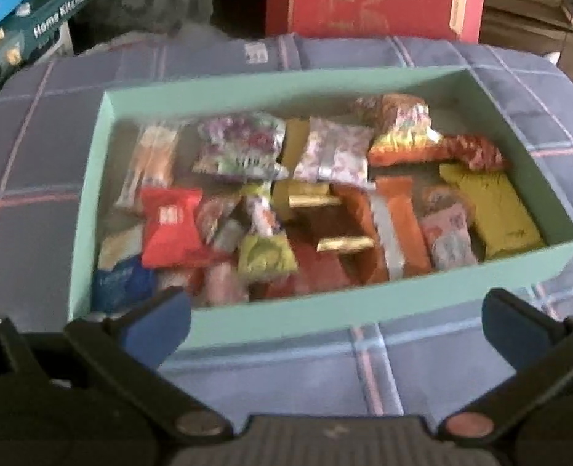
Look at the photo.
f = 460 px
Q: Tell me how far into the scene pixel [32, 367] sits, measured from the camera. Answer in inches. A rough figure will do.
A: 3 in
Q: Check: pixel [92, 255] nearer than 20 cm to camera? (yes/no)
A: no
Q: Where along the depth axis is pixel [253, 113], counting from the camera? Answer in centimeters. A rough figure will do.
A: 44 cm
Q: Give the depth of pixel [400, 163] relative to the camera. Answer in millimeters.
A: 428 mm
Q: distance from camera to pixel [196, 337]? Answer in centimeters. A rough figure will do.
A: 30 cm
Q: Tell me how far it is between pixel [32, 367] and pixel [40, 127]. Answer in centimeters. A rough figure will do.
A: 47 cm
